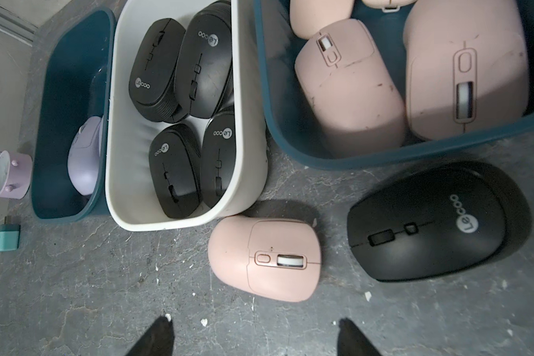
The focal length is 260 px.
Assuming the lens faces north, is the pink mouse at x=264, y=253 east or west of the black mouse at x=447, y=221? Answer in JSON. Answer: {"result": "west"}
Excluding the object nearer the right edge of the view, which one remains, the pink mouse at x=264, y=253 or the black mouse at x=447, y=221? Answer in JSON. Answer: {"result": "the pink mouse"}
